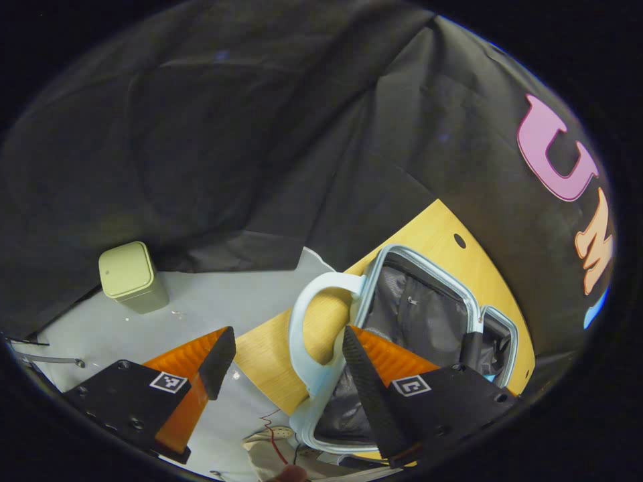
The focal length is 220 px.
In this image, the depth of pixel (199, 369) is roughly 7 centimeters.
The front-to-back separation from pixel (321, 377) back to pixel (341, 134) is 46 centimeters.
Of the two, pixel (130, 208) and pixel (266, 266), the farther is pixel (266, 266).
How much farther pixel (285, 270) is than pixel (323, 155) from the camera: 36 centimeters.
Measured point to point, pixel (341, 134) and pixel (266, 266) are 71 centimeters apart.
